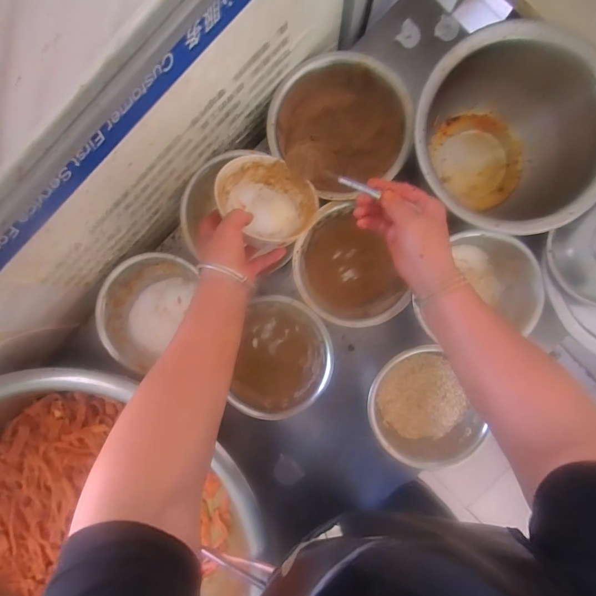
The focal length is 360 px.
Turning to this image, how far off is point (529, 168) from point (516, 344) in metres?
0.392

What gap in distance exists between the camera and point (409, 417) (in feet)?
2.012

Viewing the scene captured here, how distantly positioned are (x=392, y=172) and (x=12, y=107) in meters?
0.445

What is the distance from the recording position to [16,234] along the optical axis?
35.1 centimetres

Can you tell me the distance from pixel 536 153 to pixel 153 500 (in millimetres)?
711

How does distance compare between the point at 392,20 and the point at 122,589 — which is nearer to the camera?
the point at 122,589

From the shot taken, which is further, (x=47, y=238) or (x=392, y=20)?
(x=392, y=20)

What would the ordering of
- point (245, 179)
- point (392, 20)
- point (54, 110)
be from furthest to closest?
point (392, 20), point (245, 179), point (54, 110)

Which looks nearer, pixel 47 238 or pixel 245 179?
pixel 47 238

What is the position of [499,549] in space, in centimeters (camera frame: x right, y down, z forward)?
(14.6, 18.3, 26.5)

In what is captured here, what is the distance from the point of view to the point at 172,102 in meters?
0.379

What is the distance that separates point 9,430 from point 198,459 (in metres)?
0.534

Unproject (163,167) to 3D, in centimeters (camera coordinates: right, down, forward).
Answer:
(-17.3, -16.8, 47.0)

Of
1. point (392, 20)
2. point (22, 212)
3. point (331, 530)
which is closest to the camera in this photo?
point (22, 212)

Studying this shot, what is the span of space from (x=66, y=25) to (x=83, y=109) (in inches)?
2.48

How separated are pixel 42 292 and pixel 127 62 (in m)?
0.330

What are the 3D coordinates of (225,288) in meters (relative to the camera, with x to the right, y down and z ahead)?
(-0.074, -0.009, 0.372)

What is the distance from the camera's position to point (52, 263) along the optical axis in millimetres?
445

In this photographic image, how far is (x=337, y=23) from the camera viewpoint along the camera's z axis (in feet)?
1.708

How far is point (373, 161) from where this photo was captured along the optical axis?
58.8 centimetres

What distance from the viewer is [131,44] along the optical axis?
29.6cm

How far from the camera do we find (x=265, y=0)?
14.59 inches

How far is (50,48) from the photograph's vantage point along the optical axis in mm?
257
